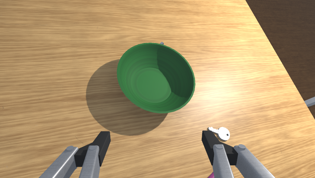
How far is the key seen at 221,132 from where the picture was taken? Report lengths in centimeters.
34.4 centimeters.

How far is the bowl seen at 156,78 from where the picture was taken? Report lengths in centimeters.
35.9 centimeters.

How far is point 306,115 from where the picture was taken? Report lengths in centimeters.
42.6 centimeters.

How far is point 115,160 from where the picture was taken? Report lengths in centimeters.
27.9 centimeters.

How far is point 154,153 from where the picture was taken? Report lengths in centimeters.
29.9 centimeters.

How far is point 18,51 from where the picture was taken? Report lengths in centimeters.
31.4 centimeters.

